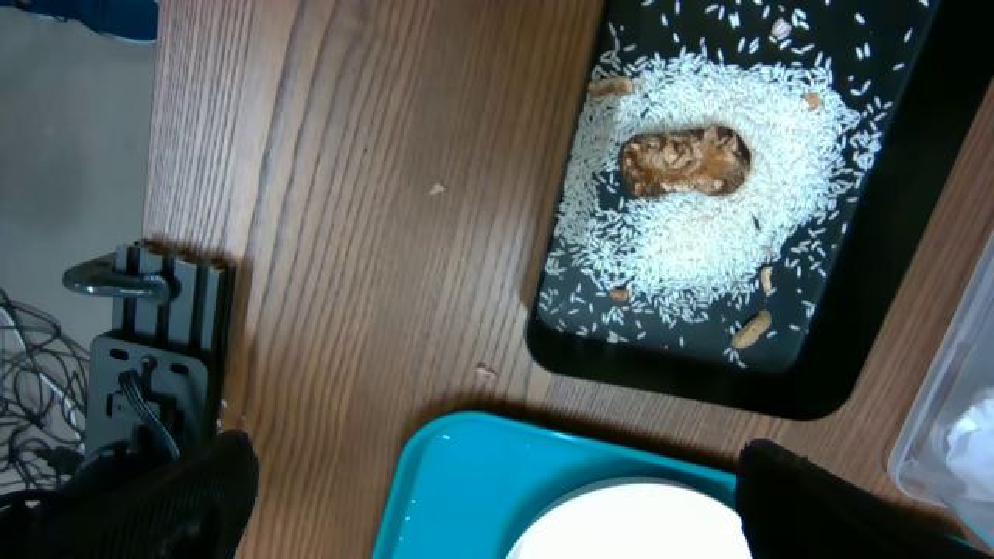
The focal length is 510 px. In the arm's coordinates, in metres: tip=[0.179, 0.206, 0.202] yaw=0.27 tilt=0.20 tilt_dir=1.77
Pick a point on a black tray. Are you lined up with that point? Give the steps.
Black tray: at (799, 387)
Spot straight below the gripper: (491, 245)
Gap right in the image: about 0.188 m
Gap up in the image: about -0.082 m
Image right, in the arm's axes = (cos(yaw), sin(yaw)) = (cos(0.27), sin(0.27)) = (0.964, 0.267)
Image up, in the arm's axes = (-sin(yaw), cos(yaw)) = (-0.267, 0.964)
Move = gap right * image right + gap up * image up = 0.188 * (0.964, 0.267) + (-0.082) * (-0.267, 0.964) = (0.203, -0.029) m
Target = tip + move = (0.179, 0.206) + (0.203, -0.029) = (0.382, 0.177) m
Length of the move = sqrt(0.203^2 + (-0.029)^2) = 0.205 m
Lined up (within 0.02 m)? 0.205 >= 0.02, so no
